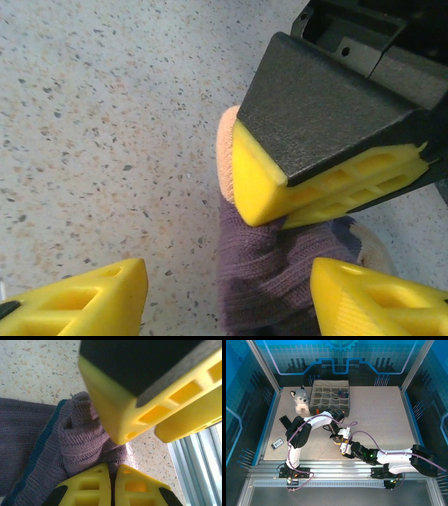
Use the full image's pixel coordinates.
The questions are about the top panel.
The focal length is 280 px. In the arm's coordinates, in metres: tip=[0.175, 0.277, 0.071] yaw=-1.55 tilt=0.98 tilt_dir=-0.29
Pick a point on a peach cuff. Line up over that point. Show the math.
Peach cuff: at (225, 154)
Going straight down, the gripper lands at: (180, 284)
Offset right in the image ≈ 0.000 m
Offset up in the image ≈ 0.047 m
Image right, in the arm's axes = (cos(yaw), sin(yaw)) = (cos(-1.55), sin(-1.55)) = (0.021, -1.000)
Image up, in the arm's axes = (-sin(yaw), cos(yaw)) = (1.000, 0.021)
Move = offset right × image right + offset up × image up = 0.000 × (0.021, -1.000) + 0.047 × (1.000, 0.021) = (0.047, 0.001) m
New position = tip + move = (0.175, 0.277) + (0.047, 0.001) = (0.222, 0.278) m
Distance to move = √(0.047² + 0.001²) = 0.047 m
Already lined up (within 0.02 m)? 0.047 ≥ 0.02, so no
